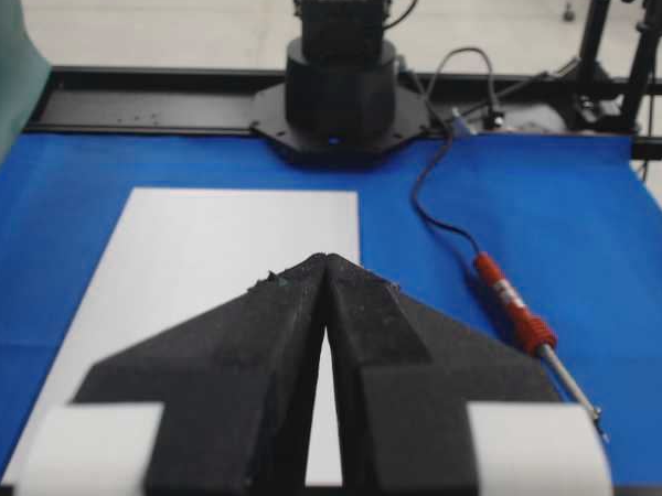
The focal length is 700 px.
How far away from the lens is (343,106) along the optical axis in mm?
680

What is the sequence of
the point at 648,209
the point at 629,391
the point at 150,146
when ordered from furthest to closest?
the point at 150,146 > the point at 648,209 > the point at 629,391

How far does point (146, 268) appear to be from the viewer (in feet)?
1.818

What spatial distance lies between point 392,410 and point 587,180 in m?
0.663

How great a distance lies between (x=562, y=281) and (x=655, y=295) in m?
0.070

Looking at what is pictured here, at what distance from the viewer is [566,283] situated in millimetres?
551

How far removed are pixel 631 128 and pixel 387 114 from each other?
26.2 cm

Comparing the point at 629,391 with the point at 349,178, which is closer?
the point at 629,391

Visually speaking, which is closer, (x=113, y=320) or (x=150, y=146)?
(x=113, y=320)

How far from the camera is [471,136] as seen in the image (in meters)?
0.738

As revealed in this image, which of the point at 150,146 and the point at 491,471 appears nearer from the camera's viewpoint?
the point at 491,471

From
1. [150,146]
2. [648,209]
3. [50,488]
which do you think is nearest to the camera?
[50,488]

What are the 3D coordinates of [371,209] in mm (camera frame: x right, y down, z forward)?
(36, -34, 633)

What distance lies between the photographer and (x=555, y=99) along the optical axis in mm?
824

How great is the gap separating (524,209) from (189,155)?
33.3cm

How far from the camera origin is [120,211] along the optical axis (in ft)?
2.053

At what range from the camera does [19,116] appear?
2.335ft

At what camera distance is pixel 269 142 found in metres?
0.734

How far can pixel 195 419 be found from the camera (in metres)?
0.070

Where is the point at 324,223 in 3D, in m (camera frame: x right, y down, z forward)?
(-0.005, -0.022, 0.610)

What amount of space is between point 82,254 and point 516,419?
21.55 inches

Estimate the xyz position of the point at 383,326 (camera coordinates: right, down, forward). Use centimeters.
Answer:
(0.7, 1.1, 10.0)

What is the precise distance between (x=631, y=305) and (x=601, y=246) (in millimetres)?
76
